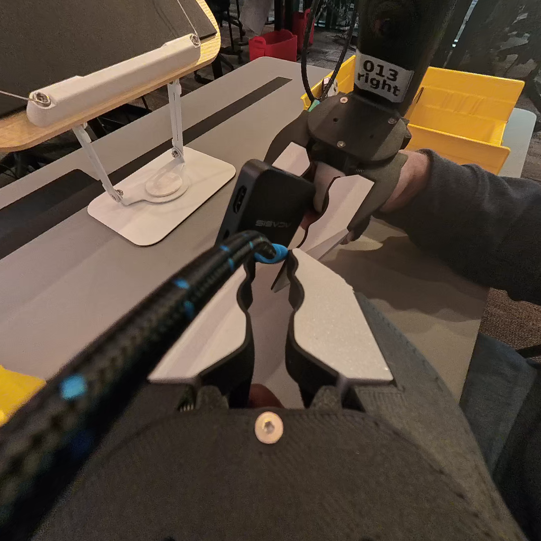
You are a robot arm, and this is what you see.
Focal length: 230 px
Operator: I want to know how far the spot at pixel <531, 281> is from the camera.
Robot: It's about 25.7 cm away.
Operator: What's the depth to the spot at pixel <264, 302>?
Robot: It's 28.5 cm away.
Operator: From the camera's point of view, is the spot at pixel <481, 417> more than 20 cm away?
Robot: Yes.
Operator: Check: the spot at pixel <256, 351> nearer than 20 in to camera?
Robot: Yes.
